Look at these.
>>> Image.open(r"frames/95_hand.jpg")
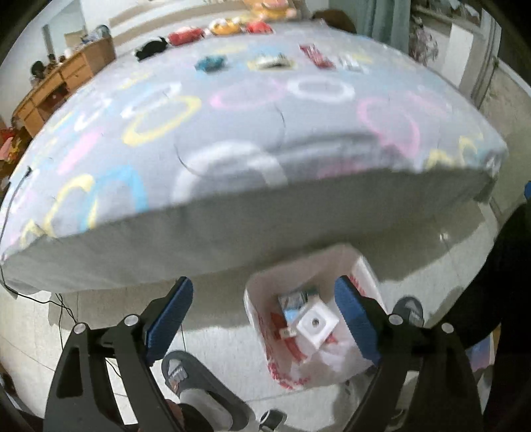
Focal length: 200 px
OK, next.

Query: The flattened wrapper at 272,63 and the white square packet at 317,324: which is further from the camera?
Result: The white square packet.
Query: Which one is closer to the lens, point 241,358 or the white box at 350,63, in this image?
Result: The white box at 350,63.
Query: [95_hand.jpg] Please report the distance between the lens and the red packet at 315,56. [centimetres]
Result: About 30.2 cm.
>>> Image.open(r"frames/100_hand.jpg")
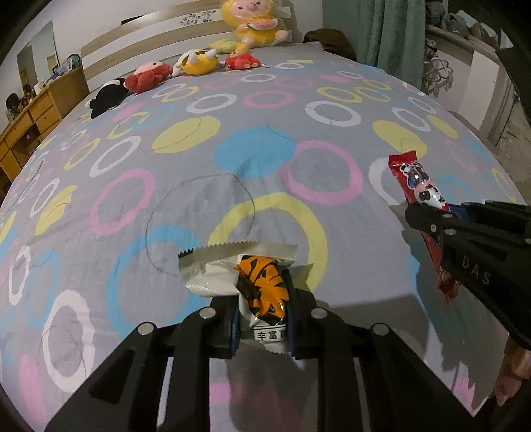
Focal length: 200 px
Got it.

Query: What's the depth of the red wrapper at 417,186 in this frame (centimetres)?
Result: About 11.5 cm.
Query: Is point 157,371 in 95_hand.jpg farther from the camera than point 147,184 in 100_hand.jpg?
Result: Yep.
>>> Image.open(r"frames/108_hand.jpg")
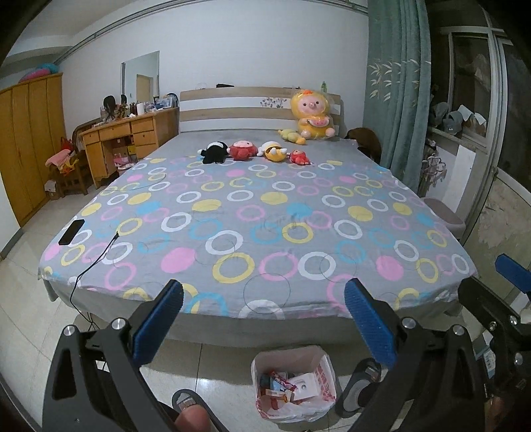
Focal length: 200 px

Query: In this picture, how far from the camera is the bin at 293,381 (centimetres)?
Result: About 55.8 cm.
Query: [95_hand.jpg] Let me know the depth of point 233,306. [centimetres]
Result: About 52.4 cm.
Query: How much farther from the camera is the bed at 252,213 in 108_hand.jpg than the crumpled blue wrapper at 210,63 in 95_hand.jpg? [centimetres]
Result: 44.4 cm.
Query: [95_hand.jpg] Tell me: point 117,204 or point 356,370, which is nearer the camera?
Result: Point 117,204.
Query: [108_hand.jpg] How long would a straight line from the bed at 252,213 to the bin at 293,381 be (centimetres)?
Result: About 63.7 cm.
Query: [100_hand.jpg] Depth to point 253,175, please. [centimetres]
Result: About 21.1 cm.
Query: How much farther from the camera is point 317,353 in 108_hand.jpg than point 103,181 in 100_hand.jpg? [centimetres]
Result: 30.1 cm.
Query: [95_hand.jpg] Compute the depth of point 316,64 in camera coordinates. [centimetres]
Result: About 29.7 cm.
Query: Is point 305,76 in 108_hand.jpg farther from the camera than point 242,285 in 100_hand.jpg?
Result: Yep.
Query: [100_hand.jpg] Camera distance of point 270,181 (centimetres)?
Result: About 20.6 cm.
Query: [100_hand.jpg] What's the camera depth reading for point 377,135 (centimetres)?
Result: About 26.6 cm.
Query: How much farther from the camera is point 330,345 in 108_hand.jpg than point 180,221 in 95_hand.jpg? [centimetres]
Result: 53.4 cm.
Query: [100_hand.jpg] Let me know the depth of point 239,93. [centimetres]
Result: About 38.0 cm.
